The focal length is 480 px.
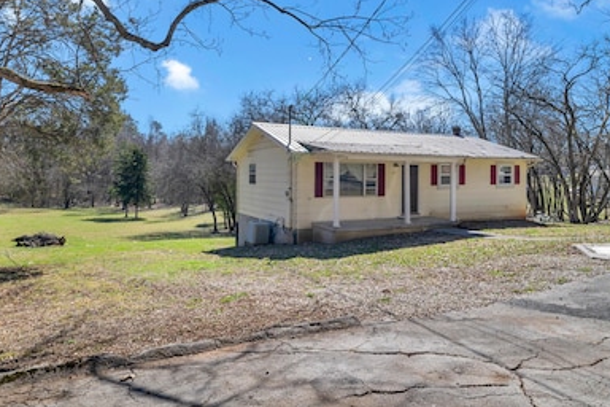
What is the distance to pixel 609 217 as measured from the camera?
3206 cm

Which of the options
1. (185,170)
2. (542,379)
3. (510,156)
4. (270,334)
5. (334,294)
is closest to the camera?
(542,379)

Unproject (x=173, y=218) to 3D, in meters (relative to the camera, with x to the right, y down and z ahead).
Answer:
(-11.91, 1.29, 43.00)

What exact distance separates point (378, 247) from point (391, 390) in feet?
30.4

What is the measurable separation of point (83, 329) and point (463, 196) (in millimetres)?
14668

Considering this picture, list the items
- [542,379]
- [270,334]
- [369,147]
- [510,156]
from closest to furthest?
[542,379]
[270,334]
[369,147]
[510,156]

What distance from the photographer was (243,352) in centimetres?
413

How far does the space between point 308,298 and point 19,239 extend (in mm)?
21565

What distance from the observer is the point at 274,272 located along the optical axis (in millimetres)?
9146

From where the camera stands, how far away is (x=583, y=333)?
4.67 meters

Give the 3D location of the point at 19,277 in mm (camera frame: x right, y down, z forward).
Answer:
(-6208, 1586, 10341)

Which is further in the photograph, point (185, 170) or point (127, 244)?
point (185, 170)

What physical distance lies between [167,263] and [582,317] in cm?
853

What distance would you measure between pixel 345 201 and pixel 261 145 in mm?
3932

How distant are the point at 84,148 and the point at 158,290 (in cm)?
687

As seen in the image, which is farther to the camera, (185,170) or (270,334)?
(185,170)

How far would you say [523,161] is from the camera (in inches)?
717

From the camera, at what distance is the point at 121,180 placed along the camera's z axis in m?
42.2

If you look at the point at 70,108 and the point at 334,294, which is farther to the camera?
the point at 70,108

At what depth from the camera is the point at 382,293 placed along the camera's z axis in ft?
22.0

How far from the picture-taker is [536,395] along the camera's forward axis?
10.8 feet

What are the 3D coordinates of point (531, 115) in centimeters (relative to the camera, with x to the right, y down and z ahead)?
(1385, -546, 2910)

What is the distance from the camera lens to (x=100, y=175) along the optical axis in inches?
2224
